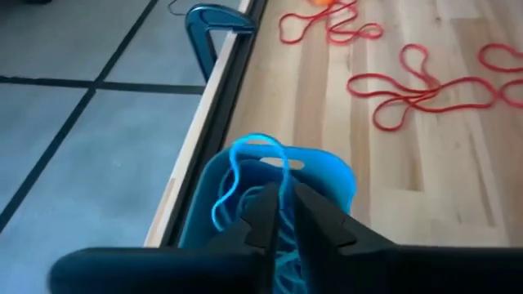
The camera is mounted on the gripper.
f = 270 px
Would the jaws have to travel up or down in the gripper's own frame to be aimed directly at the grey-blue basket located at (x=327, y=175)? Go down.
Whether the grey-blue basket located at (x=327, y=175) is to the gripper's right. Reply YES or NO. YES
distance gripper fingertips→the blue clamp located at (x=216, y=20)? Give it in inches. Distance is 11.7 in.
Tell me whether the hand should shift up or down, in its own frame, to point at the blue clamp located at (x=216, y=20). Move up.
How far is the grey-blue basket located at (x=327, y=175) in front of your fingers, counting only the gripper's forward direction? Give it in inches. 2.9 in along the approach axis.
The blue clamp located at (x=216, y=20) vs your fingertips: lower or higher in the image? The blue clamp located at (x=216, y=20) is higher in the image.
